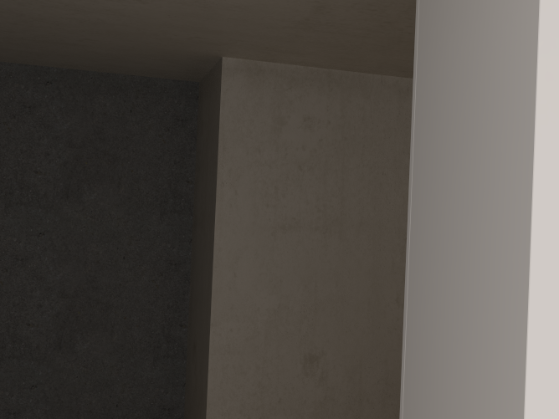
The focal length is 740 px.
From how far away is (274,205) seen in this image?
4512 millimetres

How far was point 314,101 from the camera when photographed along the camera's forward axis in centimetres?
460

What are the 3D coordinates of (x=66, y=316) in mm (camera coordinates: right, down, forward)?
(-1411, 711, 4929)

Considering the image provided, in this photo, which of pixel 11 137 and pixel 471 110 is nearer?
pixel 471 110

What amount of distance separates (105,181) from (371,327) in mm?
2017

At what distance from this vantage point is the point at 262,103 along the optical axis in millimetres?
4508

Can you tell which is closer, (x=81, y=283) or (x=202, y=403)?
(x=202, y=403)

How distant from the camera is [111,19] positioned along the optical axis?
12.4 ft

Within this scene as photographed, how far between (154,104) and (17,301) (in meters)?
1.59

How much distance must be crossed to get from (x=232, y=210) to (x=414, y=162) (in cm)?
242

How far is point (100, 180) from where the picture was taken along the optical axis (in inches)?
197

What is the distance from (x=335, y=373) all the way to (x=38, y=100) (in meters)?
2.62

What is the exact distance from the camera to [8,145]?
4859 millimetres

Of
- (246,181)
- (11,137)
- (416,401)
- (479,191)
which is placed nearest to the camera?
(479,191)

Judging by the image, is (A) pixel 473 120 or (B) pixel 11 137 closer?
(A) pixel 473 120

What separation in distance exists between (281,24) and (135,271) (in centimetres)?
214

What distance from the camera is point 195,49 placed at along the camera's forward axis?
4310 mm

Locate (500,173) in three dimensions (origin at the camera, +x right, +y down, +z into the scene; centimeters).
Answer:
(51, -8, 169)

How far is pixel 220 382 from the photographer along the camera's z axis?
173 inches

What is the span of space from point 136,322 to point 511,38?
12.7ft

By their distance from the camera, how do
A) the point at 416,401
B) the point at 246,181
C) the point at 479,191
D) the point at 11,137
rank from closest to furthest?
1. the point at 479,191
2. the point at 416,401
3. the point at 246,181
4. the point at 11,137

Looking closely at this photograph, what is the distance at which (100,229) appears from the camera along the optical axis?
500cm

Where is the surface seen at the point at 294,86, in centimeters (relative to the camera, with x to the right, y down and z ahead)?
(9, -75, 457)
